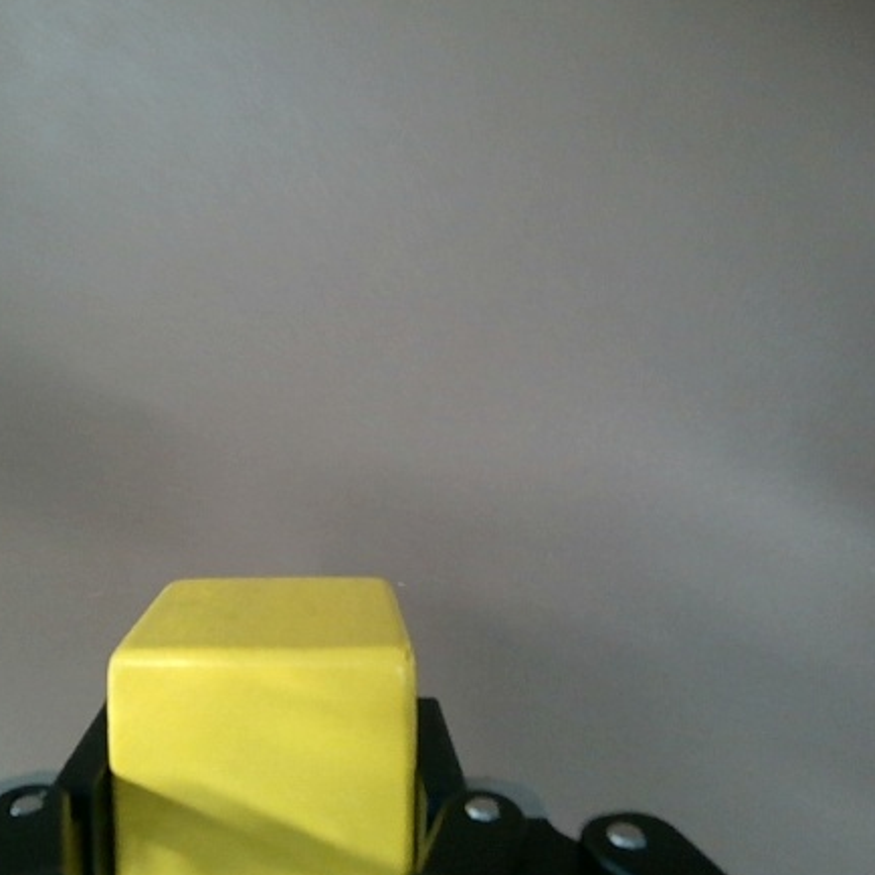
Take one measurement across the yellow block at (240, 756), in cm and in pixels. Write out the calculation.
Real size ≈ 5.0 cm
Endpoints: (112, 758), (413, 755)
Apparent size = √((413 - 112)² + (758 - 755)²) = 301 px
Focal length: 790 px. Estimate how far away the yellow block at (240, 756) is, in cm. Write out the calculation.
Depth = focal length · real size / apparent size = 790 · 5.0 / 301 = 13.1 cm
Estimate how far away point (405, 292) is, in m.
0.30
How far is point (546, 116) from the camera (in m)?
0.28
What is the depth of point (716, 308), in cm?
29.1
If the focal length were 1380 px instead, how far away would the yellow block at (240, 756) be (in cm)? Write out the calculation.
Depth = focal length · real size / apparent size = 1380 · 5.0 / 301 = 22.9 cm
